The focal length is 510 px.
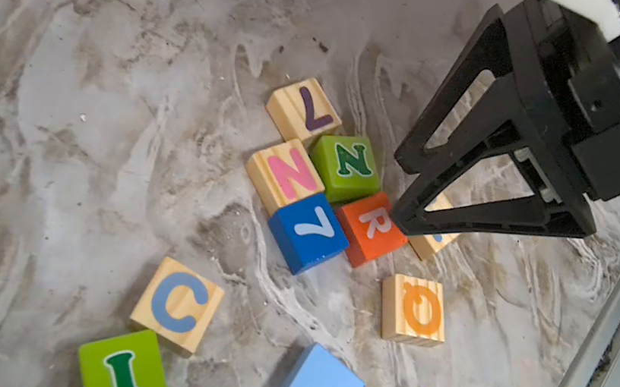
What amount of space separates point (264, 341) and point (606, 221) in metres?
0.273

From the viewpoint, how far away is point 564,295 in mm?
322

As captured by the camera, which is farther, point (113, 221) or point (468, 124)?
point (113, 221)

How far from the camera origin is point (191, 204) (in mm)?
249

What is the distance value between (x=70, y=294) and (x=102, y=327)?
0.061ft

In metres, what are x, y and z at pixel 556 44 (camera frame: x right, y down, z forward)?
(0.087, -0.048, 0.187)

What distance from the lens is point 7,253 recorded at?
20.9cm

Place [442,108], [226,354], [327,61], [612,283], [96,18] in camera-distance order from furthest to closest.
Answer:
[612,283] → [327,61] → [96,18] → [442,108] → [226,354]

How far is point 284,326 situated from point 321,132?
0.100 m

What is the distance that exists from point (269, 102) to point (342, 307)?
0.365ft

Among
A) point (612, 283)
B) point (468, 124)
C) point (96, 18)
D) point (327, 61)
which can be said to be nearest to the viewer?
point (468, 124)

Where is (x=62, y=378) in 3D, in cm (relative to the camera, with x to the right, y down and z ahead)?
(-9.9, 7.0, 19.7)

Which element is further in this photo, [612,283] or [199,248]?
[612,283]

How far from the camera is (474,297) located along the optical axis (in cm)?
29.4

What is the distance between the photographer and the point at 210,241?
0.245m

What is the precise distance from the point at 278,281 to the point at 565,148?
137mm

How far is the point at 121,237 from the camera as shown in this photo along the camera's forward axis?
0.753ft

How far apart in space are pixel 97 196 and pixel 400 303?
6.03 inches

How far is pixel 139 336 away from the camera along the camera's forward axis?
0.644 feet

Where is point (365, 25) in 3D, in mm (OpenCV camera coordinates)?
(36, -101, 350)

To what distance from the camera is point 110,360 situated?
0.618 feet

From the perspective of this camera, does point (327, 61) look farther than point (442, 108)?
Yes

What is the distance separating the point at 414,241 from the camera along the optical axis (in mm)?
286
